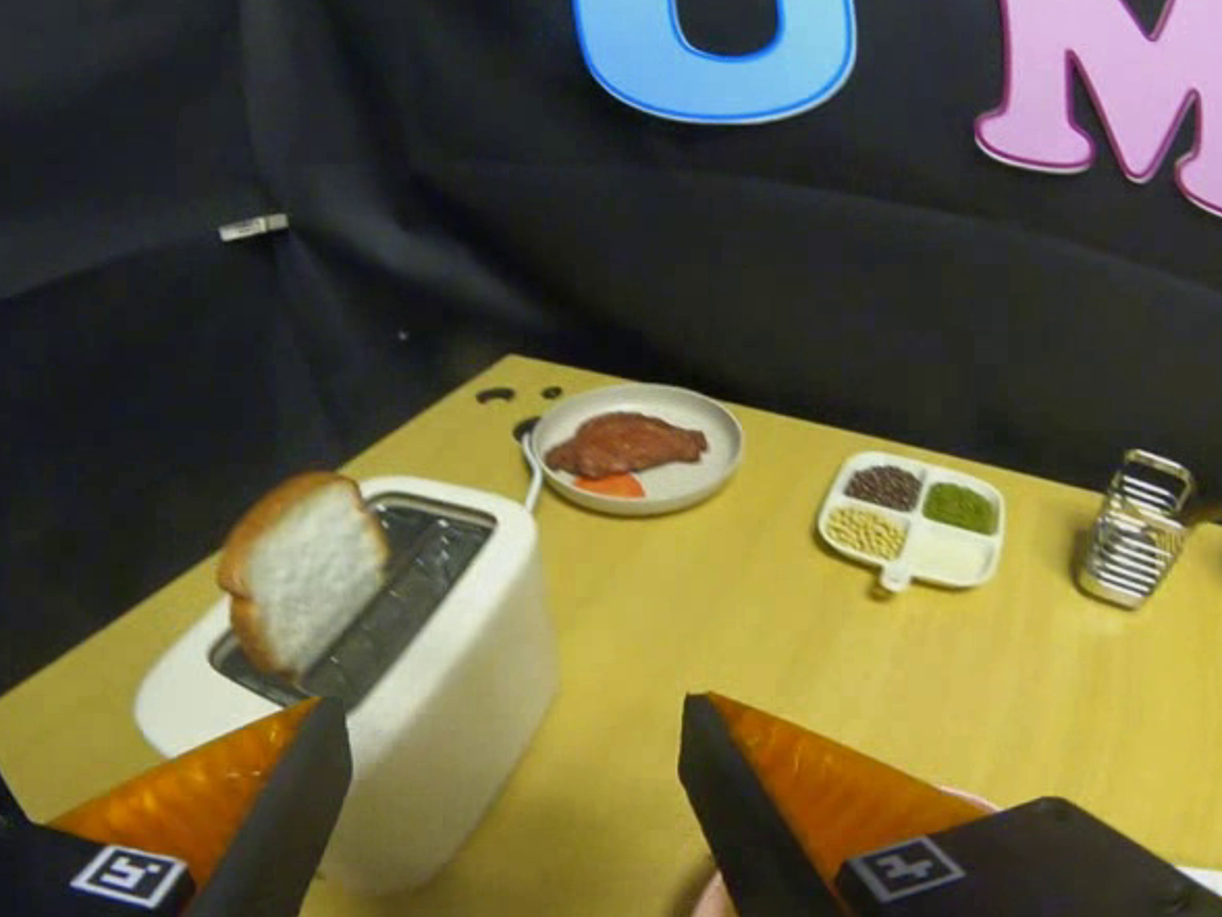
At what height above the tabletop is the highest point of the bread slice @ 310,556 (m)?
0.24 m

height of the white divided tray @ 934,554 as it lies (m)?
0.02 m

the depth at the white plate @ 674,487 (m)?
0.60 m

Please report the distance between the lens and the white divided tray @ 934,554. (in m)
0.46 m

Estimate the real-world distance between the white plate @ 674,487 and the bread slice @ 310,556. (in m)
0.41 m

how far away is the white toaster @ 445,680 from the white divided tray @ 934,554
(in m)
0.41 m

